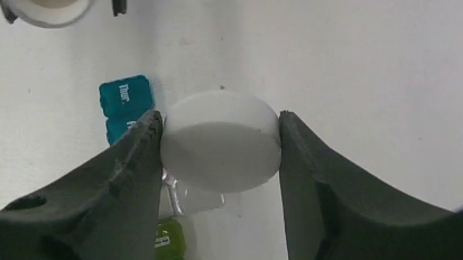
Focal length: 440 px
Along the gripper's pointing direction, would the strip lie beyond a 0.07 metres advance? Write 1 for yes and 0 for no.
1
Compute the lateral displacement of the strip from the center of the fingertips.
0.077 metres left.
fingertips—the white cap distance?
Approx. 0.019 metres.
